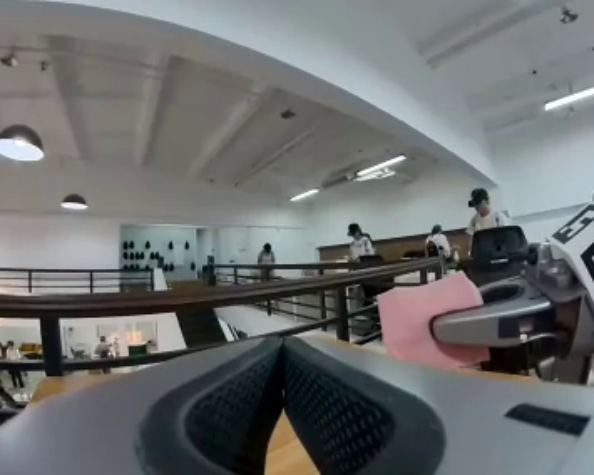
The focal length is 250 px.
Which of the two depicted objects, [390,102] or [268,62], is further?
[390,102]

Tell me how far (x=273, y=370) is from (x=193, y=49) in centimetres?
136.8

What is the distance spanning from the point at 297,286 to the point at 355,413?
104.8cm

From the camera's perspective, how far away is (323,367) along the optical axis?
0.085 m

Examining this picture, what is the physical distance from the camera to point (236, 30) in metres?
0.996

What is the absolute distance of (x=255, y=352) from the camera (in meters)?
0.095

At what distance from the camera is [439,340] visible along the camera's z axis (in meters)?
0.206

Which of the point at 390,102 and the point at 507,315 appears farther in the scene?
the point at 390,102

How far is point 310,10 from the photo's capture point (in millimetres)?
1361

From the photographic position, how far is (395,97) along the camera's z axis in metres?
1.915

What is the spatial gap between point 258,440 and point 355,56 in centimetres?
218.0

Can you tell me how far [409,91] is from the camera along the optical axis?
214.0 centimetres

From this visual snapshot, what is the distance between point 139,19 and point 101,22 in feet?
0.575

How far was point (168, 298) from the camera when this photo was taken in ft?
2.603

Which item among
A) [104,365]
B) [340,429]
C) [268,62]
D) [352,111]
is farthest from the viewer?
[352,111]

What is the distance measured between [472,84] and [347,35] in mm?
2684

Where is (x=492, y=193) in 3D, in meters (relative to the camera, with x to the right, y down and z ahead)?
(3.656, -0.755, 4.053)

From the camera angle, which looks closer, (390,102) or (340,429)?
(340,429)

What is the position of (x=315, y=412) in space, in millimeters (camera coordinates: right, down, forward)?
(7, 66, 86)

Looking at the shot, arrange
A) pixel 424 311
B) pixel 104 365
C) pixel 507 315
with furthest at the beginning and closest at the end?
pixel 104 365 > pixel 424 311 > pixel 507 315

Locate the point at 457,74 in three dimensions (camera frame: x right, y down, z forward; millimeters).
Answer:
(2259, -2191, 2771)

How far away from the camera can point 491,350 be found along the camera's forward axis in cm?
18.7
